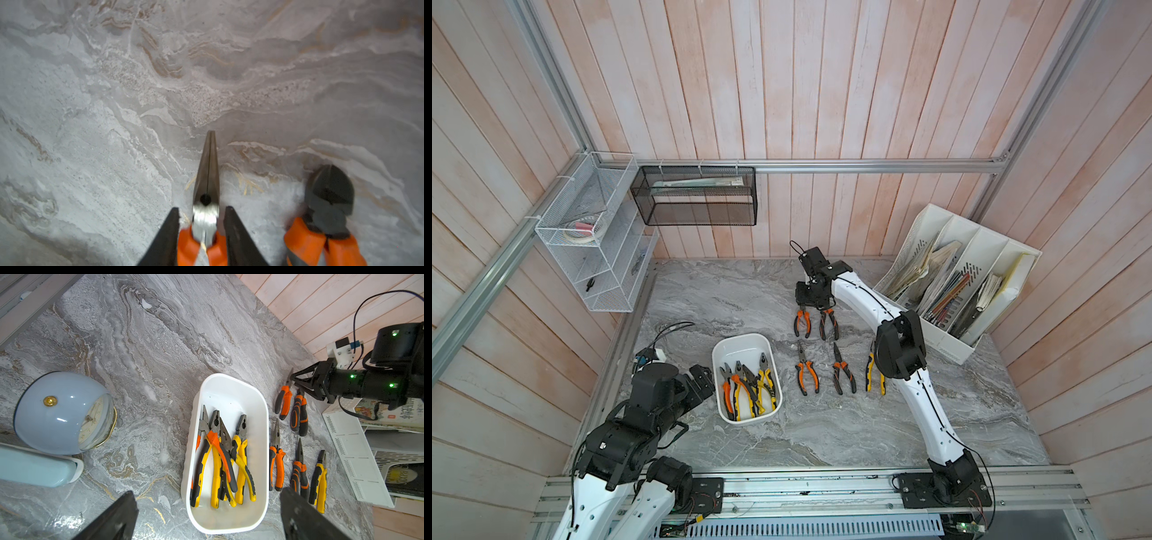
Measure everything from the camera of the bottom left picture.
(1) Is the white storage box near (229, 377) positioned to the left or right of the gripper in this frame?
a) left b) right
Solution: b
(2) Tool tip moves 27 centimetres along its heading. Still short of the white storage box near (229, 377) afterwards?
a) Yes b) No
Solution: b
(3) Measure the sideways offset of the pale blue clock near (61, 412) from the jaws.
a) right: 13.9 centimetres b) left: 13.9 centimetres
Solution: b
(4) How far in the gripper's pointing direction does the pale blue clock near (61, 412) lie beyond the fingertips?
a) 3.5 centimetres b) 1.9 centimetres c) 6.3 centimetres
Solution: c
